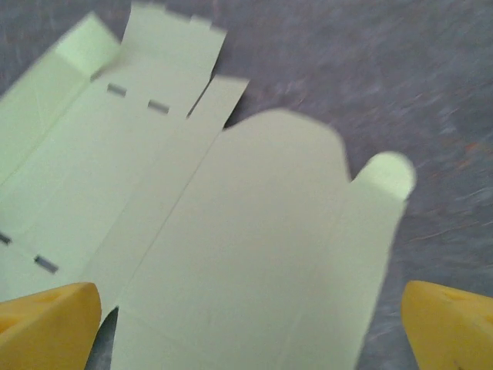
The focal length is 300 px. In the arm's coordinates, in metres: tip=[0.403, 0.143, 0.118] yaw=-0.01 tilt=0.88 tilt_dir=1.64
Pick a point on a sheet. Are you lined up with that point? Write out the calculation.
Sheet: pixel (231, 247)
Where the gripper would land if lowered vertically: (266, 307)
Offset right in the image ≈ -0.022 m
Offset up in the image ≈ 0.038 m
Image right, in the arm's axes = (cos(yaw), sin(yaw)) = (cos(-0.01), sin(-0.01)) = (1.000, -0.010)
Image up, in the arm's axes = (-sin(yaw), cos(yaw)) = (0.010, 1.000)
Move = offset right × image right + offset up × image up = -0.022 × (1.000, -0.010) + 0.038 × (0.010, 1.000) = (-0.022, 0.038) m
Goal = tip + move = (0.403, 0.143) + (-0.022, 0.038) = (0.381, 0.181) m
Distance to move = √((-0.022)² + 0.038²) = 0.044 m
Lined up (within 0.02 m)? 0.044 ≥ 0.02, so no
